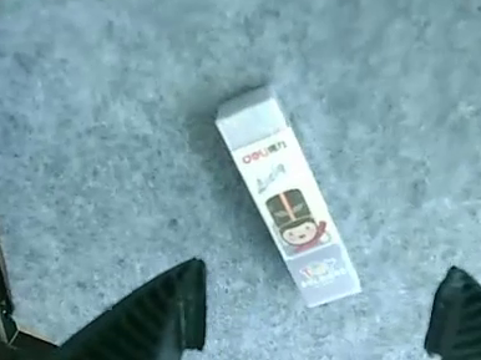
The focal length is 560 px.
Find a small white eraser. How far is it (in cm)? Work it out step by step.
Location: (252, 123)
Edge pixels: (260, 213), (317, 185)
Size in pixels = √((317 − 260)² + (213 − 185)²) = 64 px
Real size ≈ 1.7 cm
Distance from the camera = focal length × real size / size in pixels = 560 × 1.7 / 64 = 14.9 cm
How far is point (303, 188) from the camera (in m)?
0.146
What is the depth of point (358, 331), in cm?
17.6
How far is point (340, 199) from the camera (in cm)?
15.8
